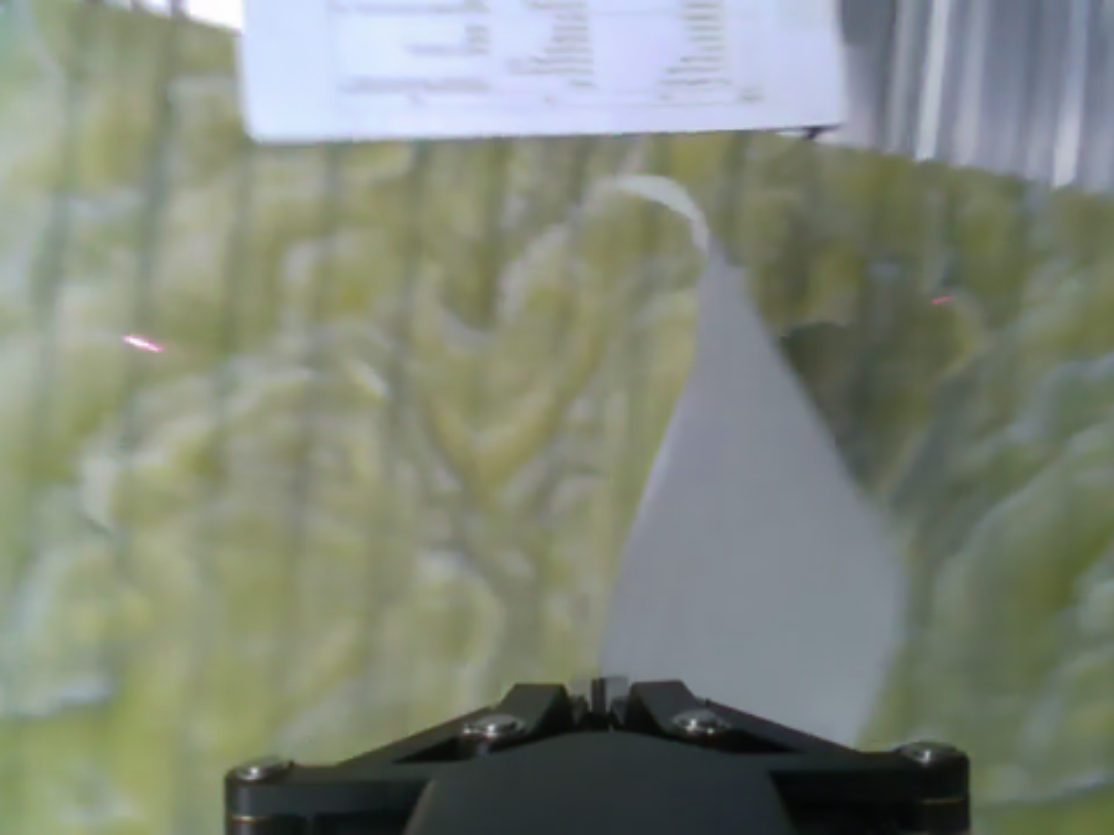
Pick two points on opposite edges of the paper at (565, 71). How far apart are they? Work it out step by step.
Physical size ≈ 30.1 cm
Edge pixels: (242, 71), (843, 71)
Size in pixels = 843 − 242 = 601 px
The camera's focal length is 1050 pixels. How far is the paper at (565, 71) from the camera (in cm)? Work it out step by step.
Distance = focal length × physical size / size in pixels = 1050 × 30.1 / 601 = 52.6 cm
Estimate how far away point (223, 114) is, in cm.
50.2
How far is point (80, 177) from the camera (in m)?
0.492
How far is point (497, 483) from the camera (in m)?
0.521
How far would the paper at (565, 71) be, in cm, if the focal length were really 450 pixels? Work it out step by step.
Distance = focal length × physical size / size in pixels = 450 × 30.1 / 601 = 22.5 cm
